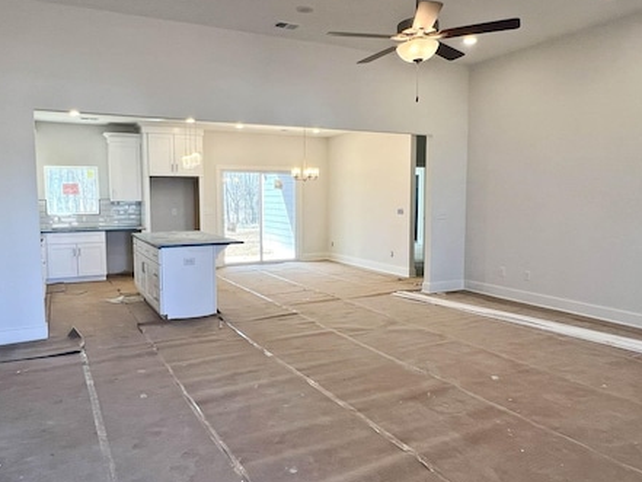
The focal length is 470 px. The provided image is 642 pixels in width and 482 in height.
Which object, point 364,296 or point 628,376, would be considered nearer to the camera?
point 628,376

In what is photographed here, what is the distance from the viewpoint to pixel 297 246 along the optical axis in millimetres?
9938

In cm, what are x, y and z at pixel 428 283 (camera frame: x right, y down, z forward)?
(148, 59, 666)

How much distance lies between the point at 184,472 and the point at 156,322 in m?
2.96

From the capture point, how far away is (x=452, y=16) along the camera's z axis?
473cm

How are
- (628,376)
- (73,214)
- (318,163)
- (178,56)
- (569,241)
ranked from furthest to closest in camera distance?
(318,163) → (73,214) → (569,241) → (178,56) → (628,376)

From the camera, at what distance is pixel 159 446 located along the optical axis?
2.48 metres

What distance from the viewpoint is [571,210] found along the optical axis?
18.1 feet

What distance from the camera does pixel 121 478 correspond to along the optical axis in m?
2.18

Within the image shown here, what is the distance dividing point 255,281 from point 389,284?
213 cm

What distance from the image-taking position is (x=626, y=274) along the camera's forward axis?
5062mm

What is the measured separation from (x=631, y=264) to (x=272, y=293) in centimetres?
418

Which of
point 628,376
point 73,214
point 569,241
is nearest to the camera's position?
point 628,376

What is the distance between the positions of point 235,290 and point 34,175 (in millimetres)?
3260

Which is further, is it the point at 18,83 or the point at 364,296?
the point at 364,296

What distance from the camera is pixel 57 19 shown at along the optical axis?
415cm

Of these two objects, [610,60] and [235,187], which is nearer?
[610,60]

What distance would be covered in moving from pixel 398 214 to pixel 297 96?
3.50 metres

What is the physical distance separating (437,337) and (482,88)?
3.68 metres

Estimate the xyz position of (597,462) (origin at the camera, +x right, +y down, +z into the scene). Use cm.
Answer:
(138, 111, 247)

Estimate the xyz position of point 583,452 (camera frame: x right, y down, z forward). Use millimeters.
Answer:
(1355, 1099, 2559)

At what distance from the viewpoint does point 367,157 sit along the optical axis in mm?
8989

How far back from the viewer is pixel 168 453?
2409 mm
